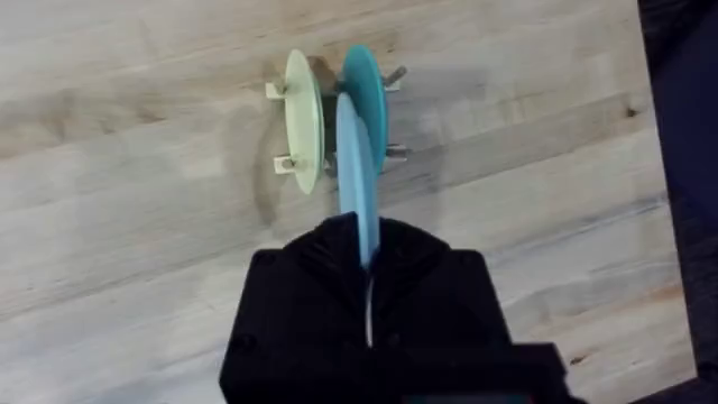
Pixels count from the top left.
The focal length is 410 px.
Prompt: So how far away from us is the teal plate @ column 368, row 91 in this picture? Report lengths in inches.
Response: Around 12.1 in.

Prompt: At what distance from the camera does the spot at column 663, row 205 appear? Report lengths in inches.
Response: Around 18.6 in.

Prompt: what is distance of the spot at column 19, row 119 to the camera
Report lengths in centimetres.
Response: Around 35.6 cm.

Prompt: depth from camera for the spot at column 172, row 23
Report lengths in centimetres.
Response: Around 36.8 cm.

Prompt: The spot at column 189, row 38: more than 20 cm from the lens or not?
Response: Yes.

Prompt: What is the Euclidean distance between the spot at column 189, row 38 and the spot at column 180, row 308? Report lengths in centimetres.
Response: Around 25.2 cm.

